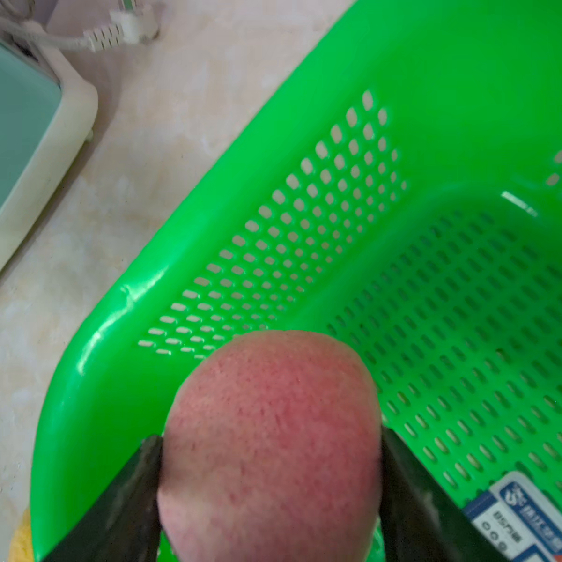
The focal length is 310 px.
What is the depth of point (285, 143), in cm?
11.2
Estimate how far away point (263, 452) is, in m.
0.078
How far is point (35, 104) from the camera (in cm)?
25.7
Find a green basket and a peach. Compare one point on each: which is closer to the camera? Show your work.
Green basket: pixel (462, 203), depth ≈ 16.2 cm
Peach: pixel (269, 484), depth ≈ 7.5 cm
Compare the depths: 7.5 < 16.2
Closer: peach
